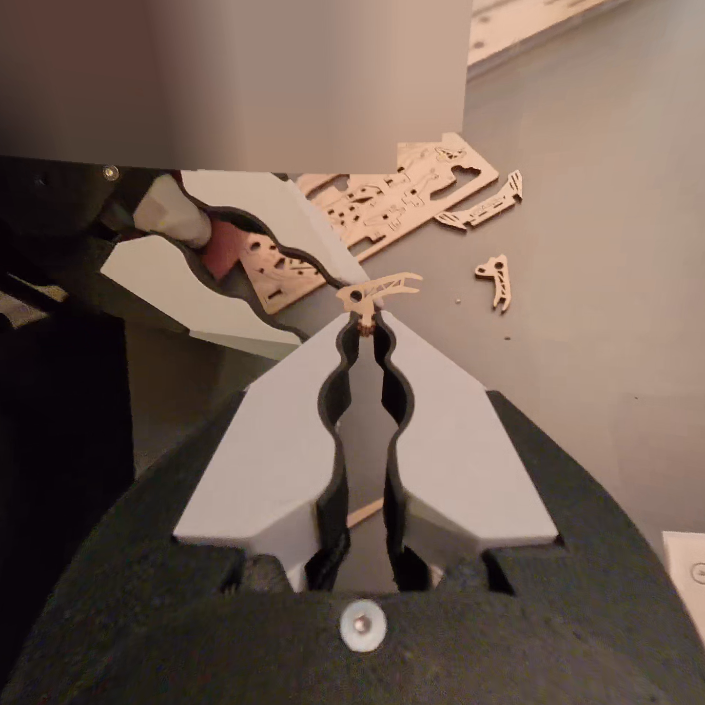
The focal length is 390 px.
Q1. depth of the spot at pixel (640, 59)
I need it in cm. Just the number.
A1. 24.8

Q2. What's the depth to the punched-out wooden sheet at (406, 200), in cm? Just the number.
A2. 25.0

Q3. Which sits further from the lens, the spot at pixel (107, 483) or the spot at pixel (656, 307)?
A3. spot at pixel (107, 483)

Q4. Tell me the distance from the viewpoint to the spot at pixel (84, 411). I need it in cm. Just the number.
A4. 25.7

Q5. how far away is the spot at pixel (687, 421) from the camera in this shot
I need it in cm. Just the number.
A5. 16.4

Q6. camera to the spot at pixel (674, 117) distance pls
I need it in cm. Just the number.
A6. 22.4

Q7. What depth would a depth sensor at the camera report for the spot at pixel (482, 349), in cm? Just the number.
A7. 20.2

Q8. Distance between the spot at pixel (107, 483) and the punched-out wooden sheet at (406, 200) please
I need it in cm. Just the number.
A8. 24.7

